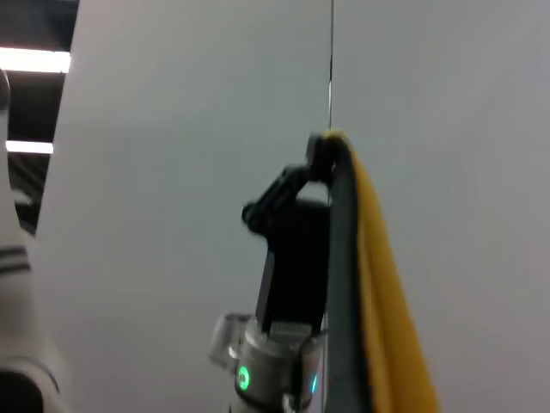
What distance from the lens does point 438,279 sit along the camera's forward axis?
72.7cm

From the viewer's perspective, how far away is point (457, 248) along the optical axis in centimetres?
74.2

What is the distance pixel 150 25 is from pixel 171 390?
534mm

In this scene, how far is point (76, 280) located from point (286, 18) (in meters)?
0.503

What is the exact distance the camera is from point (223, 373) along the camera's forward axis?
2.184 ft

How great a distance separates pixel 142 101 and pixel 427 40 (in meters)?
0.459

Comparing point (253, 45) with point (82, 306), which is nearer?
point (82, 306)

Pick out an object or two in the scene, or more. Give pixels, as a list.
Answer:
- towel (378,292)

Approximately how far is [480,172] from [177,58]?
486 mm

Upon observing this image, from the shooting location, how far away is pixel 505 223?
2.492 ft

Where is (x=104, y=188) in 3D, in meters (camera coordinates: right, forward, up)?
(-0.244, 0.722, 0.027)

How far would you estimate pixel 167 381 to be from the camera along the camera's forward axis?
0.658 metres

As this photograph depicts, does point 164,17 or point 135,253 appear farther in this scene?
point 164,17

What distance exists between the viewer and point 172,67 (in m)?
0.786

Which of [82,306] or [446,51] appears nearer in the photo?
[82,306]

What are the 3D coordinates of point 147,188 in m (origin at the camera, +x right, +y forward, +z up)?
(-0.186, 0.728, 0.028)

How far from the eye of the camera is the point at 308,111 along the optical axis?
785mm

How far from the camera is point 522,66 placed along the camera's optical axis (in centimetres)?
84.2
